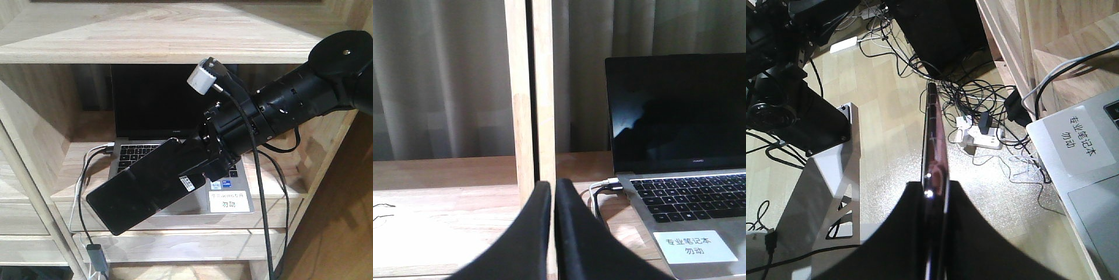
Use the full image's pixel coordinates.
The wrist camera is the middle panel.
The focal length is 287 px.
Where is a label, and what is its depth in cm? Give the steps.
Position in the image: (694, 246)
Endpoints: (659, 248), (727, 245)
Size in the image = √((727 - 659)² + (248 - 245)²) = 68 px
Real size ≈ 7.9 cm
Distance = focal length × real size / size in the image = 287 × 7.9 / 68 = 33.3 cm
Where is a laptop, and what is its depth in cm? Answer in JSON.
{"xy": [676, 117], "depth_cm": 51.7}
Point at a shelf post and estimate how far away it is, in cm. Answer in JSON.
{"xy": [521, 87], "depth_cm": 27.4}
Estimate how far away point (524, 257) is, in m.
0.066
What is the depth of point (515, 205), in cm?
43.9
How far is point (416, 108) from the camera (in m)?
0.635
